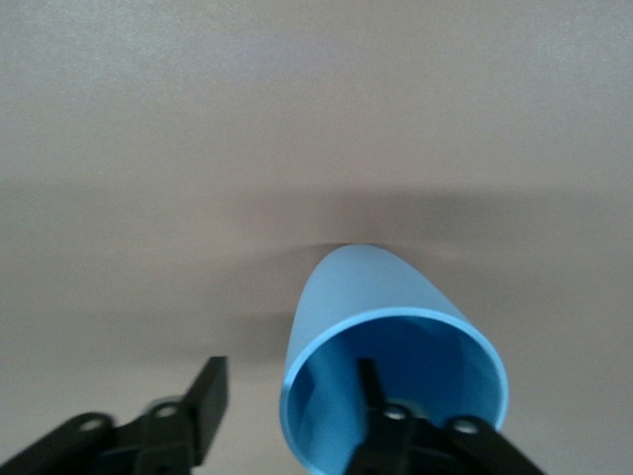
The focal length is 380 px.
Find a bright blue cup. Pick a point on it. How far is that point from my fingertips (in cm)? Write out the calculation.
Where the fingertips would meet: at (293, 378), depth ≈ 16.4 cm
Bright blue cup: at (368, 306), depth ≈ 11.5 cm
Forward = object depth - fingertip depth = 11.5 - 16.4 = -4.9 cm
Right of the fingertips ≈ 2.6 cm
Down from the fingertips ≈ -4.0 cm
Distance = sqrt(forward^2 + right^2 + down^2) = sqrt((-4.9)^2 + 2.6^2 + (-4.0)^2) = 6.8 cm
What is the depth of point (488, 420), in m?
0.133
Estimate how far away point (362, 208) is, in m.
0.214
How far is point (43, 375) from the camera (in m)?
0.236
